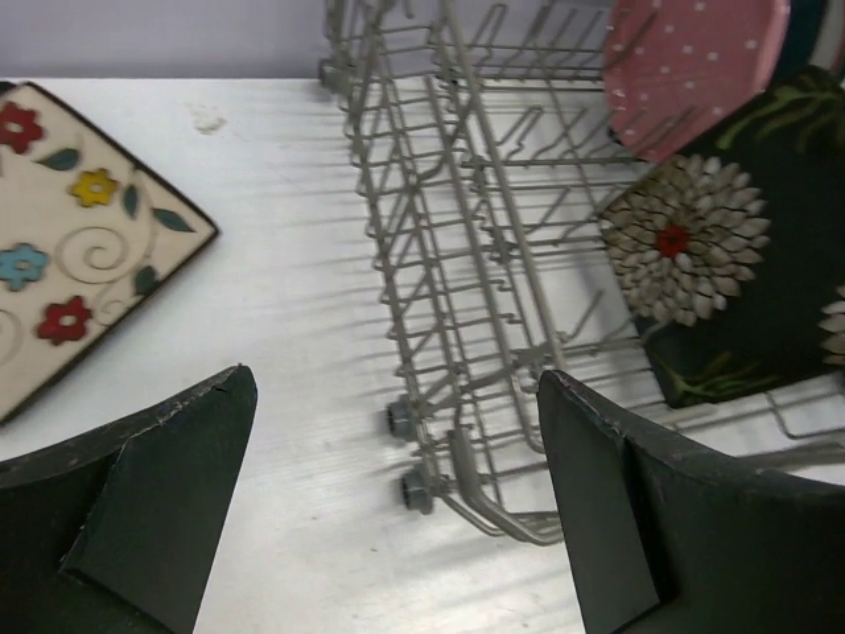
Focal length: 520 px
1. For the dish rack at (503, 126), the stationary target, which direction must the cream floral plate at (98, 230) be moved horizontally in the image?
right
2. Is the gripper located right or left of the pink dotted plate at (684, 60) in the camera view?
left
3. Toward the cream floral plate at (98, 230), does the pink dotted plate at (684, 60) need to move up or down in the image?
down
4. Assuming the cream floral plate at (98, 230) stays put, should the dish rack at (503, 126) be carried down or up in the picture to reach it?
down
